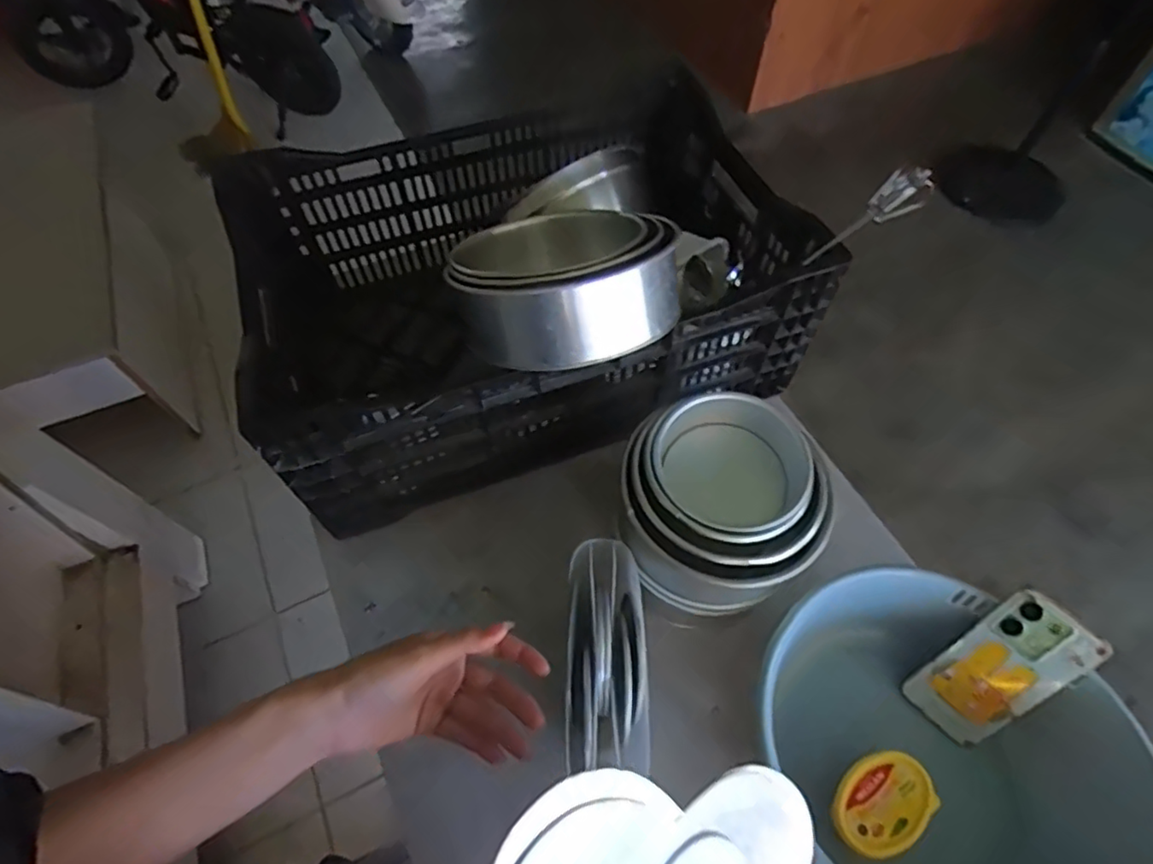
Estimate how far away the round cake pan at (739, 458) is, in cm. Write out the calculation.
Edges: (645, 468), (813, 468)
Actual size parallel to the image plane ≈ 15.5 cm
Size in the image = 813 − 645 = 168 px
Focal length ≈ 610 px
Depth = focal length × actual size ÷ size in the image = 610 × 15.5 ÷ 168 = 56.3 cm
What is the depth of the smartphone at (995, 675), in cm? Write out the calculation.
Edges: (935, 724), (1073, 617)
Actual size parallel to the image plane ≈ 15.8 cm
Size in the image = √((1073 − 935)² + (724 − 617)²) = 175 px
Depth = focal length × actual size ÷ size in the image = 610 × 15.8 ÷ 175 = 55.1 cm
